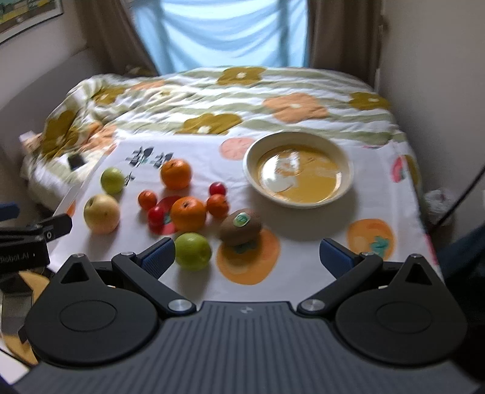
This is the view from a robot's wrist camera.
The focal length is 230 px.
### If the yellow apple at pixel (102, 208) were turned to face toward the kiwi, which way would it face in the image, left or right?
Right.

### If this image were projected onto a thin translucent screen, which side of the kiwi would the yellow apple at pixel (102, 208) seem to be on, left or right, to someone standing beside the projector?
Left.

